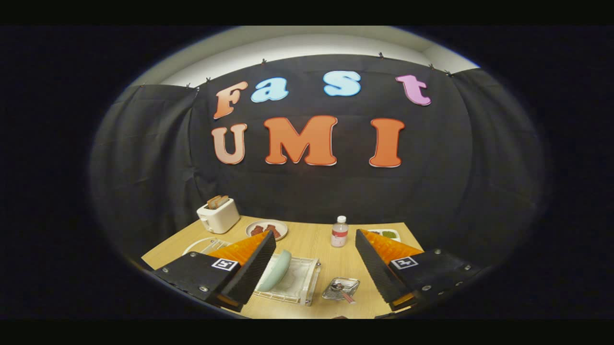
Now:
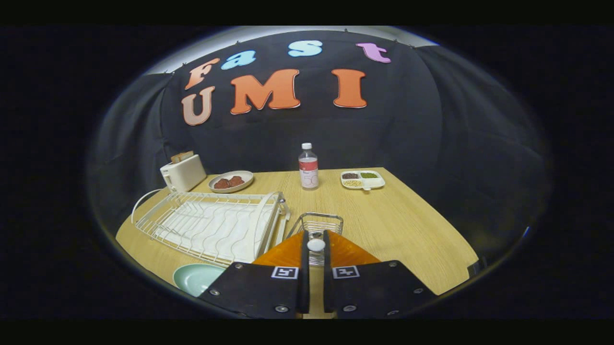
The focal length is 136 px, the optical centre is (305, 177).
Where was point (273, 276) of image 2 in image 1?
on the gripper
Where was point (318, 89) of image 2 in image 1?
[355, 148]
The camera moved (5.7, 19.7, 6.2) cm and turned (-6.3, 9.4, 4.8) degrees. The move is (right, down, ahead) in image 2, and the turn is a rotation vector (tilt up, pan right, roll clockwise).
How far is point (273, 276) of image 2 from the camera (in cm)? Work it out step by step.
Match in image 1: it moves with the camera, so can't triangulate
Depth by eye ~ 6.2 cm
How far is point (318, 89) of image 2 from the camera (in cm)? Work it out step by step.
Match in image 1: (355, 148)
Lens distortion: too large to triangulate
Depth by eye ~ 54.2 cm
